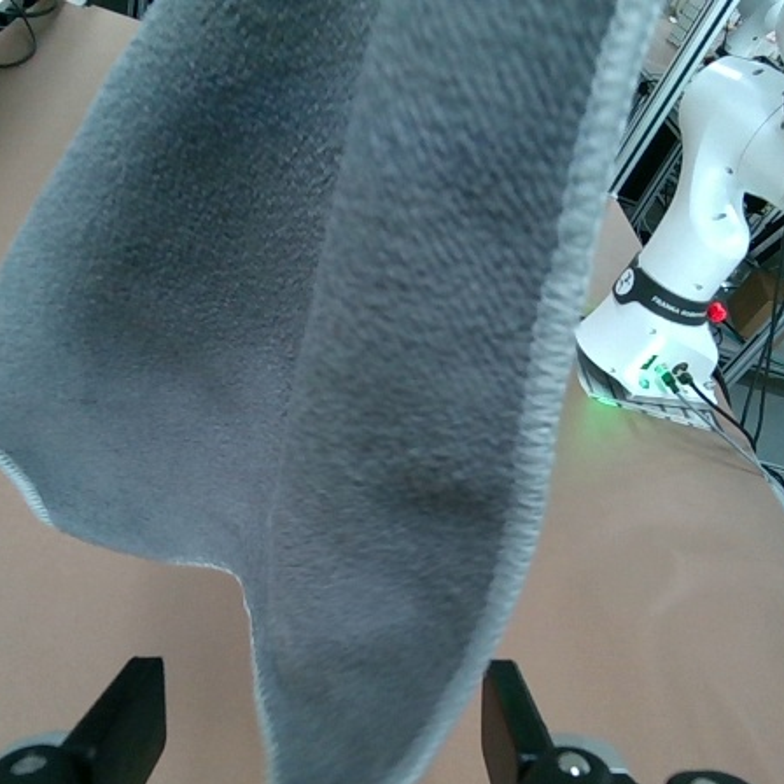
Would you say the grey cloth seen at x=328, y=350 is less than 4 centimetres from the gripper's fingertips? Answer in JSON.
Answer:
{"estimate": false}
